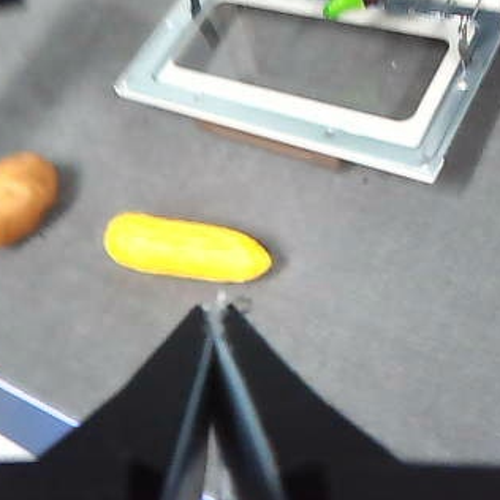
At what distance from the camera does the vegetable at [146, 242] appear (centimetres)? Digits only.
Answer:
53.6
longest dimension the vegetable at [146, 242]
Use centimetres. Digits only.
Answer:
13.2
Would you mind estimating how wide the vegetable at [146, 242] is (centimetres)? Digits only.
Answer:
4.0
